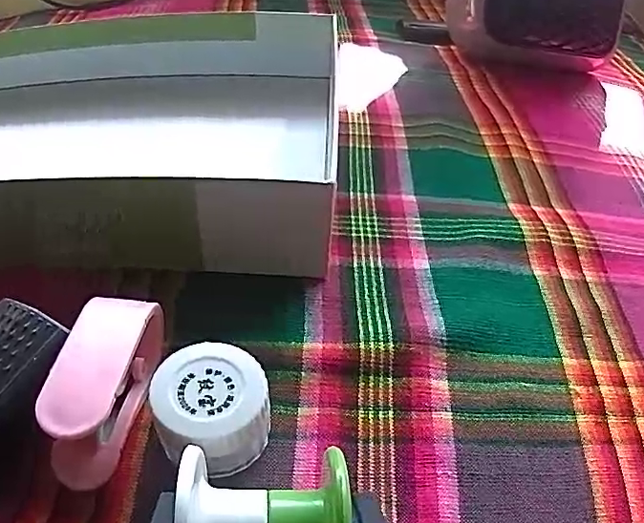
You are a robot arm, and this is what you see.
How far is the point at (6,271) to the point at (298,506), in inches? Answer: 5.3 in
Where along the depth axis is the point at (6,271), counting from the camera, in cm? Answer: 17.6 cm
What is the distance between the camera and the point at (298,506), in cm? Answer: 9.5 cm
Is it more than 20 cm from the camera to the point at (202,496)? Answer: No
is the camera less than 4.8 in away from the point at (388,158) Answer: No
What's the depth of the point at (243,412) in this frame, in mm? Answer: 121 mm
